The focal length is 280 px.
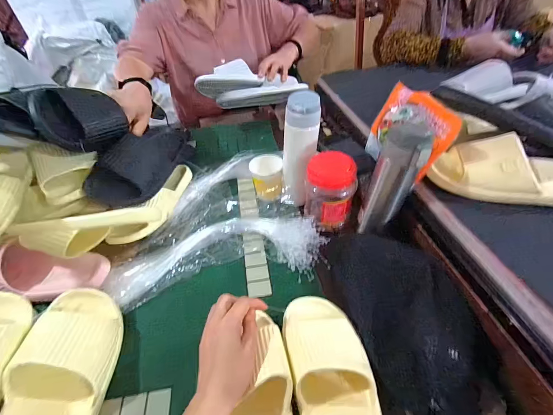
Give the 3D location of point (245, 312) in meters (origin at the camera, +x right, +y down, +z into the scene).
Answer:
(-0.040, 0.133, 0.361)

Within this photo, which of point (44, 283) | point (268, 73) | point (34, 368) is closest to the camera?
point (34, 368)

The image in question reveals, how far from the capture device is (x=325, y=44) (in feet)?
6.150

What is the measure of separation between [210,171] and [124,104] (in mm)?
234

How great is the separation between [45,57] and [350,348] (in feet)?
8.925

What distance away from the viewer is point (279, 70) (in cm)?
79.0

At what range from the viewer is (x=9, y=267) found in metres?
0.527

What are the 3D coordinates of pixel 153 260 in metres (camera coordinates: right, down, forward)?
(-0.219, 0.094, 0.507)

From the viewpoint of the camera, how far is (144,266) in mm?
496

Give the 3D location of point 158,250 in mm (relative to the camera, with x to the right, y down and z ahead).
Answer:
(-217, 78, 524)

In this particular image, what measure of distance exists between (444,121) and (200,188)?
493 mm

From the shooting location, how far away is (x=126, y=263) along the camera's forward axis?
1.638 ft

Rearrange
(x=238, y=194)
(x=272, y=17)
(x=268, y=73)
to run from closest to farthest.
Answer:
(x=238, y=194) < (x=268, y=73) < (x=272, y=17)

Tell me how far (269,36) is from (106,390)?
1007mm

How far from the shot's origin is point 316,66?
1976 mm

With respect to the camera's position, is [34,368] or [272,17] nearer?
[34,368]

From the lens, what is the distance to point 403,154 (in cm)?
40.5

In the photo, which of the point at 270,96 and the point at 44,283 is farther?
the point at 270,96

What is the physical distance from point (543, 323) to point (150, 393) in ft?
1.558

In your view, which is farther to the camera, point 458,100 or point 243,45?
point 243,45

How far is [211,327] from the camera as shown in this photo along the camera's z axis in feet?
1.131

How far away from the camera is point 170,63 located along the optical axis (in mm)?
863

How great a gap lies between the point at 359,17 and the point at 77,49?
74.82 inches
